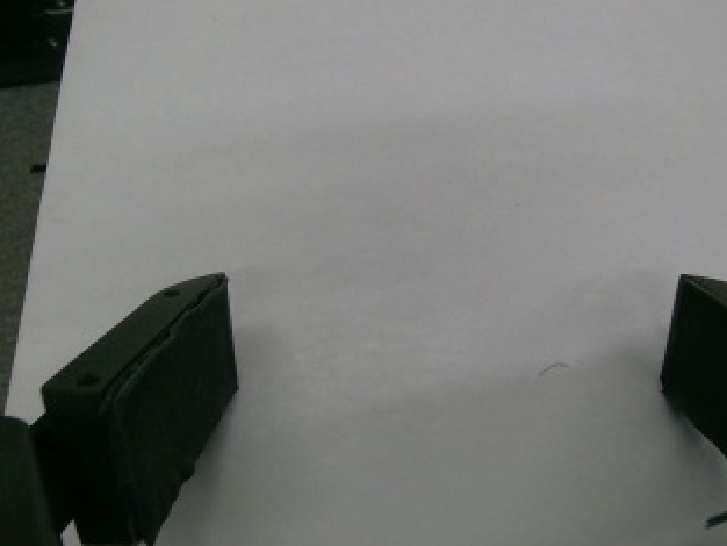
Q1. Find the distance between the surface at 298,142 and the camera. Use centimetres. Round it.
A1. Estimated at 13 centimetres.

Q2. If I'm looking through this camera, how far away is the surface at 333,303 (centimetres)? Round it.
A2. The surface at 333,303 sits about 11 centimetres away.

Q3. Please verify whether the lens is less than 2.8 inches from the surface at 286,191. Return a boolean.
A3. false

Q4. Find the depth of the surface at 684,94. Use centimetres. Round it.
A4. Its depth is about 13 centimetres.

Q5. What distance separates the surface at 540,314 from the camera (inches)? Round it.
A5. The surface at 540,314 sits about 4 inches away.

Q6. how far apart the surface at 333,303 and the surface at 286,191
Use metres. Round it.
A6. Approximately 0.03 metres.

